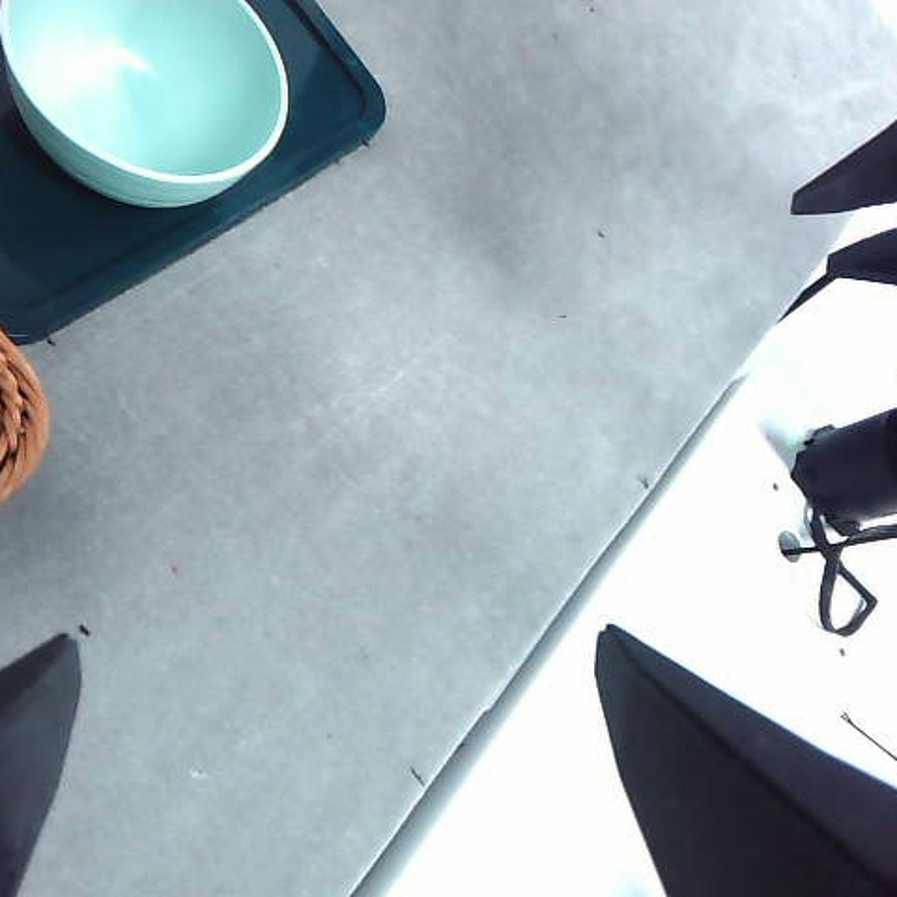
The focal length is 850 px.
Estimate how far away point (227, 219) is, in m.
0.415
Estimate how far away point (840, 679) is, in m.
0.502
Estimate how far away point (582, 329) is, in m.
0.502
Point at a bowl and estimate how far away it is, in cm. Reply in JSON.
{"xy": [154, 98], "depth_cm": 41.8}
